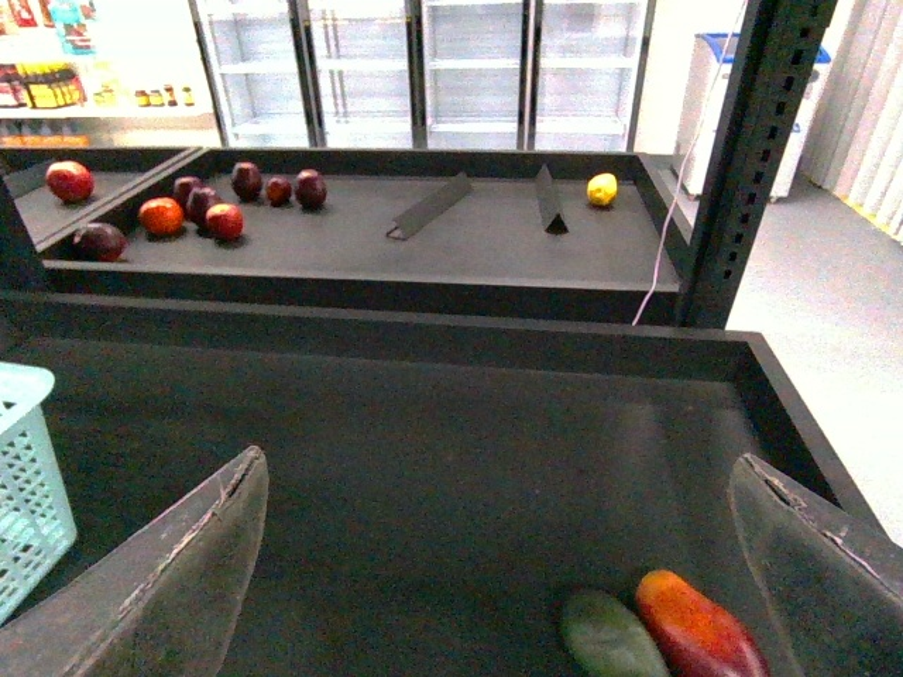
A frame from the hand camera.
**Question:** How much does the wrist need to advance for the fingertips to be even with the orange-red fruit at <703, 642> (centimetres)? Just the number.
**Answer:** 18.9

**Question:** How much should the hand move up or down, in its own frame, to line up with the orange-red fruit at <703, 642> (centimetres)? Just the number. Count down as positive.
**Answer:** 35.6

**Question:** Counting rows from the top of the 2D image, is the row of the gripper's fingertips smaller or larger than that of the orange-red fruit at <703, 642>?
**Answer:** smaller

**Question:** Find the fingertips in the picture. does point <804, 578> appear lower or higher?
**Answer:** lower

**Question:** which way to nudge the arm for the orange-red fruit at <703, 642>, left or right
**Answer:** right

